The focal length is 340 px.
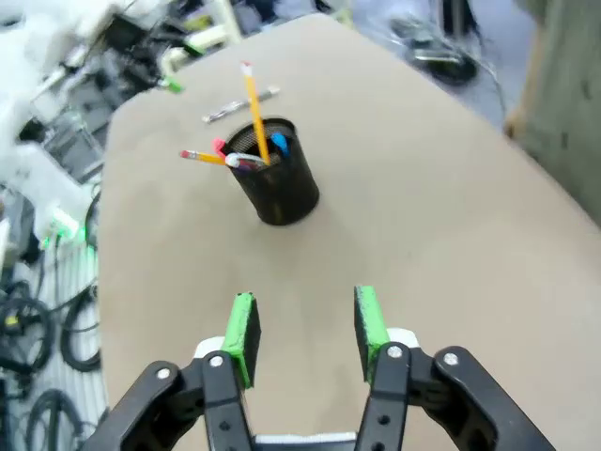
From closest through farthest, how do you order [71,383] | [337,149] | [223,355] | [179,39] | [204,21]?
1. [223,355]
2. [337,149]
3. [179,39]
4. [71,383]
5. [204,21]

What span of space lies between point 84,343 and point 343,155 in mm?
596

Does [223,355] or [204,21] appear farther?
[204,21]

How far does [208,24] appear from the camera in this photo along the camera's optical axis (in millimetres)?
3044

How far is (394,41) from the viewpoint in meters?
2.05

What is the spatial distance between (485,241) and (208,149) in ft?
1.38

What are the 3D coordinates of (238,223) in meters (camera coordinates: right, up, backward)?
(-0.079, 0.013, -0.419)

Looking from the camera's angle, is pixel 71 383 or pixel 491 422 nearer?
pixel 491 422

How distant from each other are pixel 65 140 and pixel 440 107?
3592 millimetres

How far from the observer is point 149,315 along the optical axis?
0.38m

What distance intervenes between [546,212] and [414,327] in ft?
0.65

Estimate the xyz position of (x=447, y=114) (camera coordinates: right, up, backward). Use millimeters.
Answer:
(203, 166, -423)

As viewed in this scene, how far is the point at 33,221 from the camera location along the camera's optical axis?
0.77 metres

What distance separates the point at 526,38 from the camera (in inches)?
71.34

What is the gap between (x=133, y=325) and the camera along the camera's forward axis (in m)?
0.38

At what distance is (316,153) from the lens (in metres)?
0.45

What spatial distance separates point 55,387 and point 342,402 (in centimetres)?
62.7

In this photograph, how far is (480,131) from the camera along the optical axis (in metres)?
0.39

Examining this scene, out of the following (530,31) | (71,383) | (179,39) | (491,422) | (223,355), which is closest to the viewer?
(491,422)

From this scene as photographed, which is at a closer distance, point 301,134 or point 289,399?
point 289,399

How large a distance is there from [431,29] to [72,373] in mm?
2650

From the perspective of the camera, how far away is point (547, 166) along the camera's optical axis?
49.4 cm

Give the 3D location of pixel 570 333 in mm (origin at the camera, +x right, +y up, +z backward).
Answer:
(251, -93, -236)
